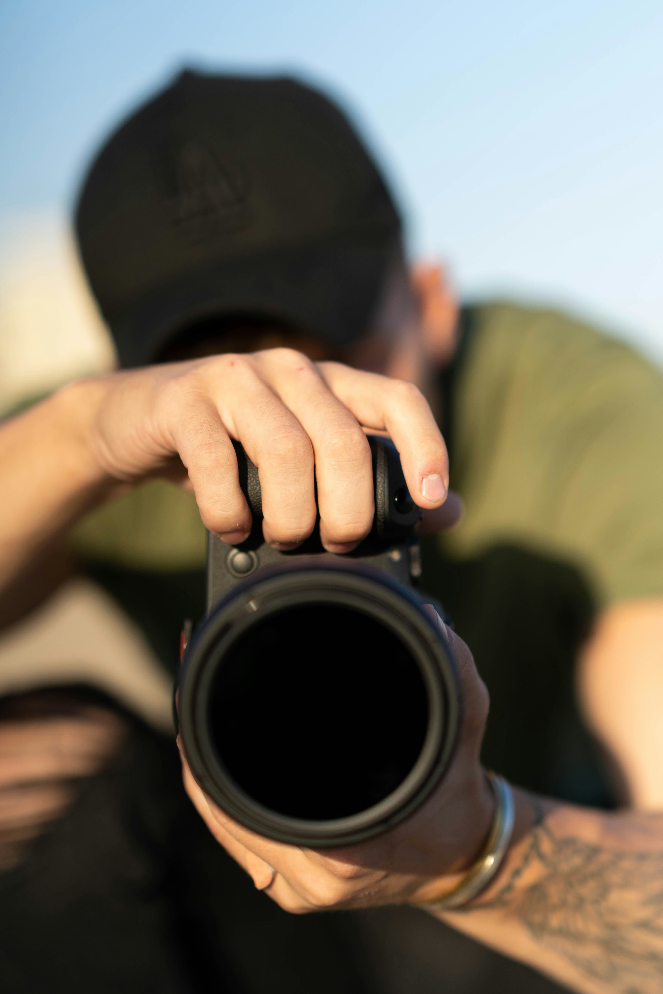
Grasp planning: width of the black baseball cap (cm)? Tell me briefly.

Close to 17.4 centimeters.

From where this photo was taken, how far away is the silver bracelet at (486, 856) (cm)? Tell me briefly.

About 32.1 centimeters.

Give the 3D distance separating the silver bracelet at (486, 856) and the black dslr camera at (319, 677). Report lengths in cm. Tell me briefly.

Approximately 10.5 centimeters.

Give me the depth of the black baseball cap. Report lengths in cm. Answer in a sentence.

I'd estimate 48.5 centimeters.

